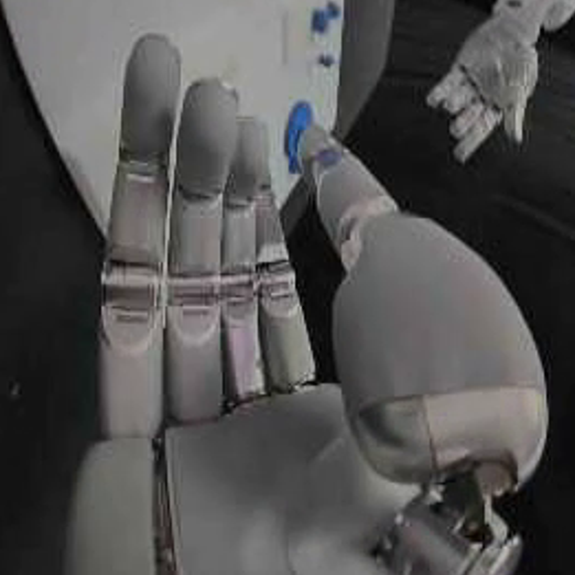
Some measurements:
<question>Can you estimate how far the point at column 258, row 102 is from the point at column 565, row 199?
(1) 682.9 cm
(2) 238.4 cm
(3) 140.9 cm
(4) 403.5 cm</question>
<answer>(3)</answer>
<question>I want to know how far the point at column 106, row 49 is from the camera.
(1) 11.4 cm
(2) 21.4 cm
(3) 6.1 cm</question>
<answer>(1)</answer>
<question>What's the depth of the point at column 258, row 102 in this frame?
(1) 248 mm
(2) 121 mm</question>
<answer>(1)</answer>
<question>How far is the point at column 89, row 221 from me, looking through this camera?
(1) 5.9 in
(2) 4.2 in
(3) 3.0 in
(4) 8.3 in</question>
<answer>(1)</answer>
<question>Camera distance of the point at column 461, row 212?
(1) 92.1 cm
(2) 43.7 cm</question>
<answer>(1)</answer>
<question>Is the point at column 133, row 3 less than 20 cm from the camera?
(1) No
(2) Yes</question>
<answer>(2)</answer>
